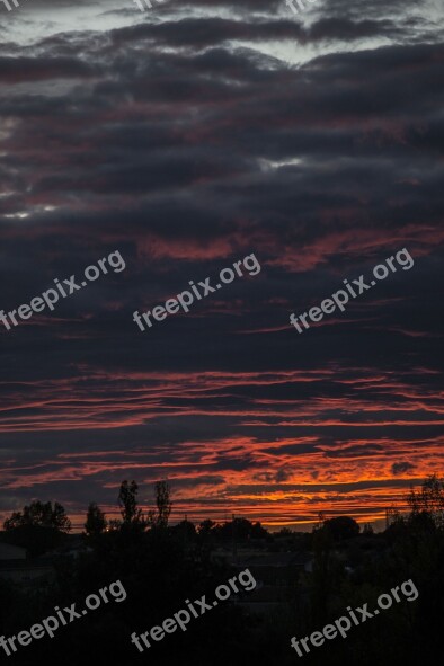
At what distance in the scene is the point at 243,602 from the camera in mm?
73149

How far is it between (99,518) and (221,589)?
22238 mm

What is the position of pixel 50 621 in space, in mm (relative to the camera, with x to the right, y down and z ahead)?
(-6813, 11441, 44367)

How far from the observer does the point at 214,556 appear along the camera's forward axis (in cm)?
5026

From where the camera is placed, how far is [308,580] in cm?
4995

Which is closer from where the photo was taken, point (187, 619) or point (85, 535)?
point (187, 619)

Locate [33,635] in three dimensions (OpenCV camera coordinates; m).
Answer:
(-7.46, 11.93, 44.21)

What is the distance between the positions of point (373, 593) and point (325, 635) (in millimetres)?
3272

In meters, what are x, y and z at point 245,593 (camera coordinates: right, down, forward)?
(0.98, 11.07, 47.58)

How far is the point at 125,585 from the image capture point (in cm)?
4530

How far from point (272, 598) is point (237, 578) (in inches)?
1181

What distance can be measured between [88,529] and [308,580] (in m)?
14.2

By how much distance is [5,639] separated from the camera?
47.0 meters

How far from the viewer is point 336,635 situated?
4758 cm

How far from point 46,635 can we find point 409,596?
15.8 m

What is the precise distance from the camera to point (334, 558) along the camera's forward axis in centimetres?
5567

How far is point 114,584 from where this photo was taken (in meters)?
45.7

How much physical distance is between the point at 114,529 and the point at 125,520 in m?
0.98

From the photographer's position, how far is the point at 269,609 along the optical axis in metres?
62.5
